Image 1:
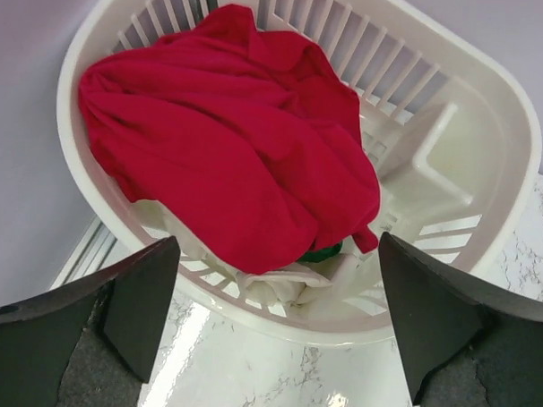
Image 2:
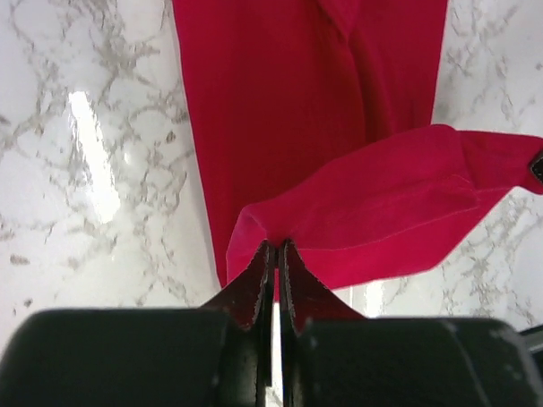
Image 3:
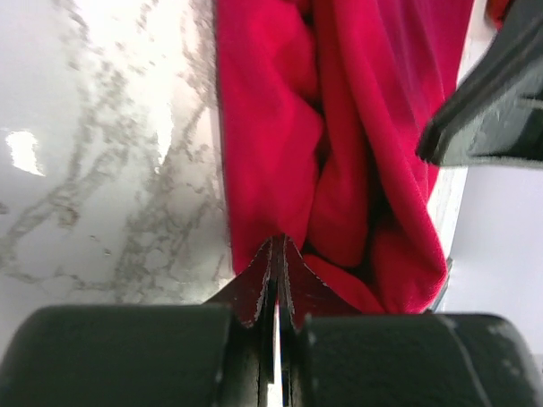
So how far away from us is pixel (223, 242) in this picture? 0.141 m
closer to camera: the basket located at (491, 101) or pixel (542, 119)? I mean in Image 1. the basket located at (491, 101)
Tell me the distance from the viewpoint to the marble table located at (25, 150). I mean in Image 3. 0.080 m
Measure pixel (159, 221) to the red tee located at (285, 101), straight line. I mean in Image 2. 0.119 m
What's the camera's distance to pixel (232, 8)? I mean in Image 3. 0.112 m
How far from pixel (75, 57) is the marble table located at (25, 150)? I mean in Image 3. 0.025 m
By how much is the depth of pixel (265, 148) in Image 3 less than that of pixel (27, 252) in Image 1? 0.228 m
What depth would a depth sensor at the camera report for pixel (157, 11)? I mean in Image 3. 0.098 m
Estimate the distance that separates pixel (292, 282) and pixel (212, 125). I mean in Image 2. 0.158 m
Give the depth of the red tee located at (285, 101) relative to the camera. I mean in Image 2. 0.231 m
